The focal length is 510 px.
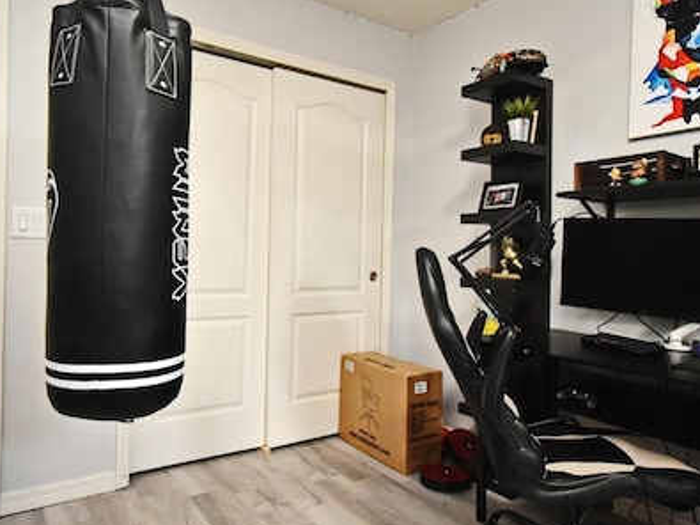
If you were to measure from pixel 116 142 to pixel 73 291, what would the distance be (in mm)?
334

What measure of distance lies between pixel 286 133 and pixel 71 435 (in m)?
1.85

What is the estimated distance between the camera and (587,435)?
179cm

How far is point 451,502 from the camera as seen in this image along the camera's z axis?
7.59 feet

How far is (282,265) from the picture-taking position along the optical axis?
2.83m

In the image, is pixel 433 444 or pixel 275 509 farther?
pixel 433 444

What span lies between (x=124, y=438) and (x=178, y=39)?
1866 millimetres

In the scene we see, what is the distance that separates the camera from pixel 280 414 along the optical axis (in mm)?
2852

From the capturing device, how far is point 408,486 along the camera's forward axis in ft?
8.04

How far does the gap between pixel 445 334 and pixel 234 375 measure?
162cm

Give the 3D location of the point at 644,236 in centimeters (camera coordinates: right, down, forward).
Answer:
(117, -10, 211)

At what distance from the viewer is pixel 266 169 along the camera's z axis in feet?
9.01

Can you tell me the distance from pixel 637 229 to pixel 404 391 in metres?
1.27

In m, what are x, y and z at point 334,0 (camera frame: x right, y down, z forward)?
(-0.10, -1.50, 2.90)

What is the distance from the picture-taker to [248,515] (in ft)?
6.90

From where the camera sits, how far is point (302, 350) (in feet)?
9.68

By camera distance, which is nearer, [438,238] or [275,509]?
[275,509]

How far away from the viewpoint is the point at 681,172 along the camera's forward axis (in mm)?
1973

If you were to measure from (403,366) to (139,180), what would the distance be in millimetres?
2049

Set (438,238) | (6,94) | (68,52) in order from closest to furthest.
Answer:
(68,52) → (6,94) → (438,238)

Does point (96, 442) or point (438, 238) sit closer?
point (96, 442)

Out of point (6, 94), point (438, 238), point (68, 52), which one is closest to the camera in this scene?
point (68, 52)

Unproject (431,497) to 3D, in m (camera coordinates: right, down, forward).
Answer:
(0.36, 1.08, 2.35)
